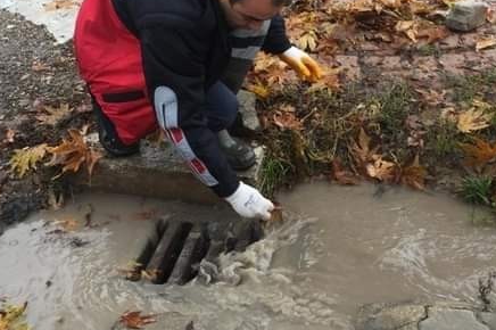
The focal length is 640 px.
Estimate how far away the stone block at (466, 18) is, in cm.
378.9
